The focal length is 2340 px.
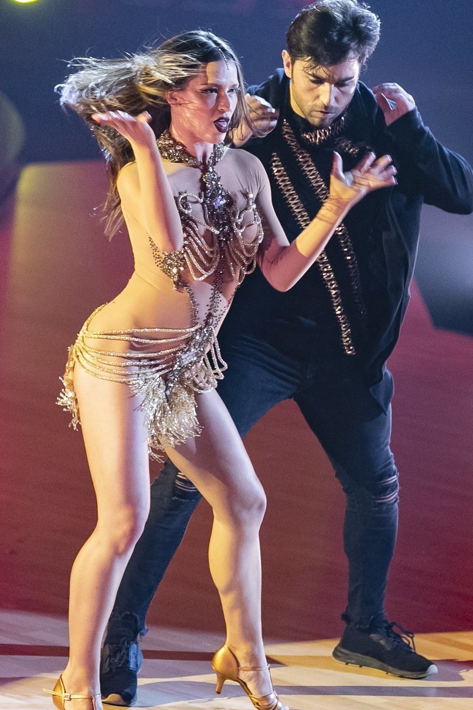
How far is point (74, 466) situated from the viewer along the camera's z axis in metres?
8.78

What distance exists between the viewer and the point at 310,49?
554cm

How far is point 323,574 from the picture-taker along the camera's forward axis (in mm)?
7219

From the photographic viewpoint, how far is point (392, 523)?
242 inches

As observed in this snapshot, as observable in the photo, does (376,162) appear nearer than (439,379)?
Yes

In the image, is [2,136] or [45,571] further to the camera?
[2,136]

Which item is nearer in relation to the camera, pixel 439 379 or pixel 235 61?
pixel 235 61

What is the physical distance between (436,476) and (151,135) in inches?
192

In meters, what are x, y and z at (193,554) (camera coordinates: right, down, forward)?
(-0.14, 0.63, 7.40)

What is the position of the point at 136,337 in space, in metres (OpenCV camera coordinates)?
(-0.21, -0.04, 4.95)

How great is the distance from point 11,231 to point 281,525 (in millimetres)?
8340

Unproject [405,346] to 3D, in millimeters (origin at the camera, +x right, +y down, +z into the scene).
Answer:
(981, -51, 13563)

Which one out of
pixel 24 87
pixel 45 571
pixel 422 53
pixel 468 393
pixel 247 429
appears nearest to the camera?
pixel 247 429

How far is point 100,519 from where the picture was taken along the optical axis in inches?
192

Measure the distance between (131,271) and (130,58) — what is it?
370 inches

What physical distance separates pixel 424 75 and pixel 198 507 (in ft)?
22.0

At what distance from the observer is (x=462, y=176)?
5908 mm

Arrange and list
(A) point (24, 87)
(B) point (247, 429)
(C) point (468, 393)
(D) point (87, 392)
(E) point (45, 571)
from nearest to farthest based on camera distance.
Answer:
(D) point (87, 392)
(B) point (247, 429)
(E) point (45, 571)
(C) point (468, 393)
(A) point (24, 87)

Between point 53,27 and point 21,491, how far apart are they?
9.07 m

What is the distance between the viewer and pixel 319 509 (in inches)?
330

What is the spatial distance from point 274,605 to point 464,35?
8.13 m

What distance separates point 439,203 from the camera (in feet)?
19.3

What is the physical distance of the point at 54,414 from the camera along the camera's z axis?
32.7ft
